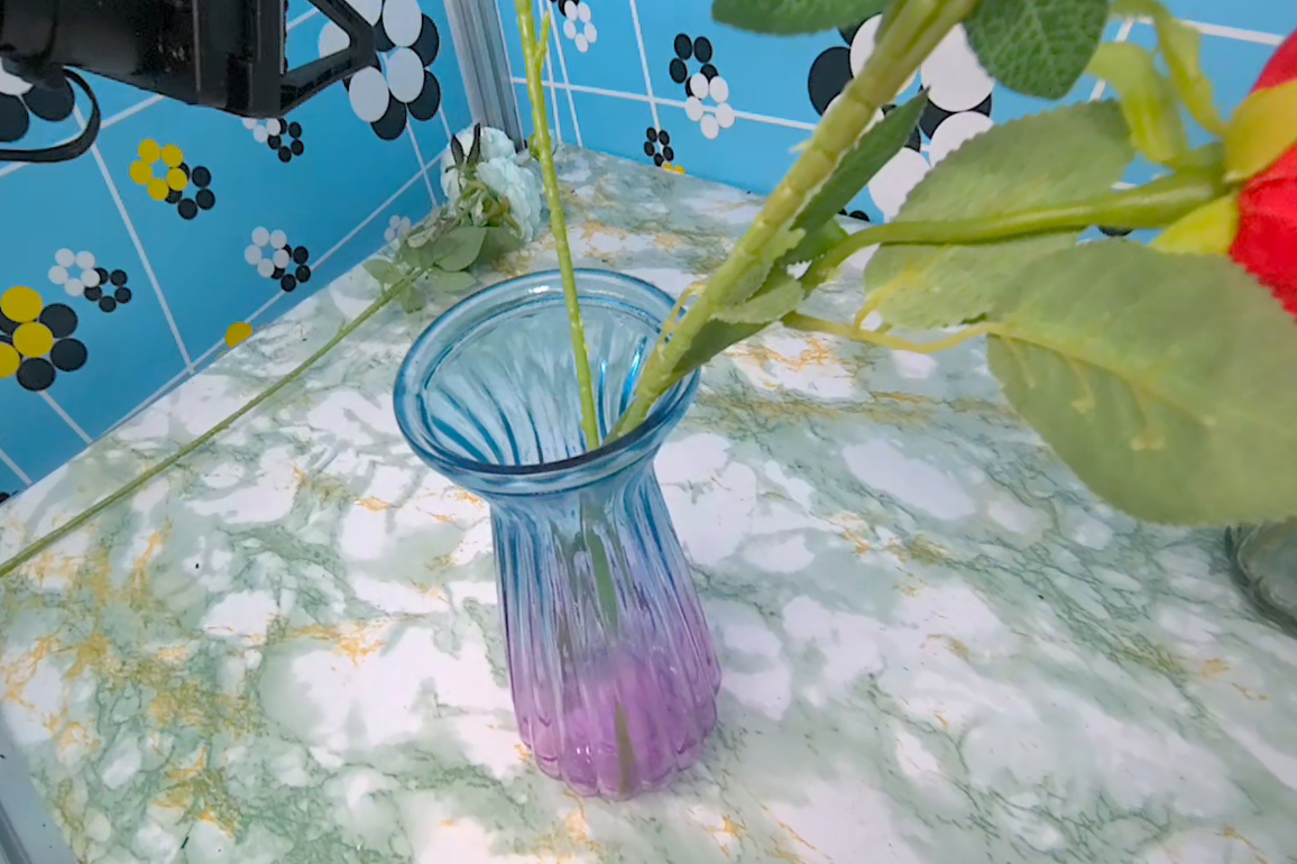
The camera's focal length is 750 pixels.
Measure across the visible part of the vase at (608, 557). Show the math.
Real size ≈ 21.6 cm
Opposite edges: (501, 283), (689, 763)
Size in pixels = sqrt((689 - 501)^2 + (763 - 283)^2) = 516 px
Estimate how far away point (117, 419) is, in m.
0.708
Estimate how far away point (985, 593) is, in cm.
41.8
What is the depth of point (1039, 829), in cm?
33.8
